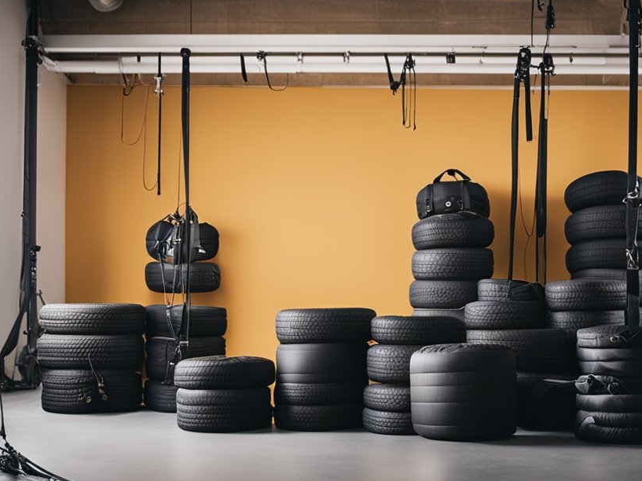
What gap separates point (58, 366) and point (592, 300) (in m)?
3.95

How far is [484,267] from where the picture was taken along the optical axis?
24.3ft

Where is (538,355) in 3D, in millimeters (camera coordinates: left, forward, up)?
(-1438, 5555, -764)

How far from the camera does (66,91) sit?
32.3ft

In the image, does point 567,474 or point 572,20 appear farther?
point 572,20

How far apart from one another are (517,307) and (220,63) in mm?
4316

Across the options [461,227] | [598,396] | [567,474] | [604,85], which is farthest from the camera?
[604,85]

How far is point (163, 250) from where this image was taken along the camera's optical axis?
8.35m

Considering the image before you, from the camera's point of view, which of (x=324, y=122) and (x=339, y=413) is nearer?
(x=339, y=413)

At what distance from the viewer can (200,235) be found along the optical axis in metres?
8.97

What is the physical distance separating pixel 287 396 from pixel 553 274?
4522mm

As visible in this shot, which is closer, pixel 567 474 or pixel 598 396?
pixel 567 474

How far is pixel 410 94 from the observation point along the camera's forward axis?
9493 mm

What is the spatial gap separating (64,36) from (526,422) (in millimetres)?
5832

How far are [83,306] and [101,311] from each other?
14 cm

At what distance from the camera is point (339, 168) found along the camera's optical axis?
9487mm

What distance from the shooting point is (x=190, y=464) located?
4.22 metres

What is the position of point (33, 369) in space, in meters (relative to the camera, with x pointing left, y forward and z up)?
(2.76, 8.41, -1.25)

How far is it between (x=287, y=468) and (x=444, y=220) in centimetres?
411

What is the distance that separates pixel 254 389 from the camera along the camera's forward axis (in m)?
5.70

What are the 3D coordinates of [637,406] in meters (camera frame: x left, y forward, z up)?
(-1.80, 4.74, -0.94)

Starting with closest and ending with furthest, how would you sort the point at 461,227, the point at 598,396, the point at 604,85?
the point at 598,396, the point at 461,227, the point at 604,85

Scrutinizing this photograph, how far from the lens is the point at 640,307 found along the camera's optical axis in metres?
6.94
